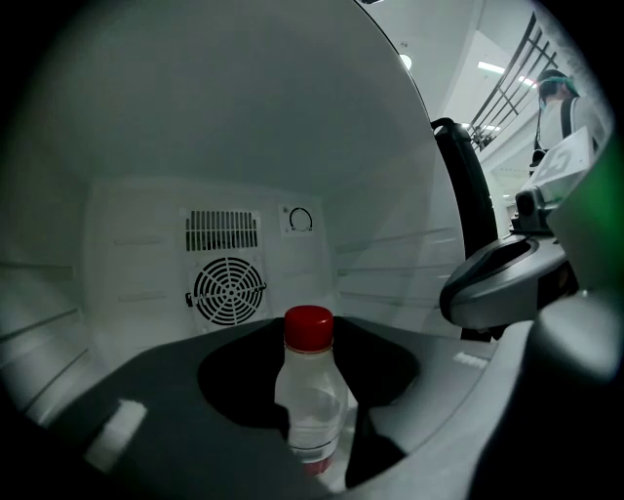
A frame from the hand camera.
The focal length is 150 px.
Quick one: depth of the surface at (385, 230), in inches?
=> 7.7 in, roughly.
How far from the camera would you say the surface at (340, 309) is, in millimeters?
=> Around 255 mm.
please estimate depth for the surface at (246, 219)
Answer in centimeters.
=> Looks like 19.0 cm.
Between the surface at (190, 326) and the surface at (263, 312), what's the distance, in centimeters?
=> Somewhere around 9.5 cm.
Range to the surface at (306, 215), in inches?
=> Depth: 9.9 in.
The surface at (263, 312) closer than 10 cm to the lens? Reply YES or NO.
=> NO
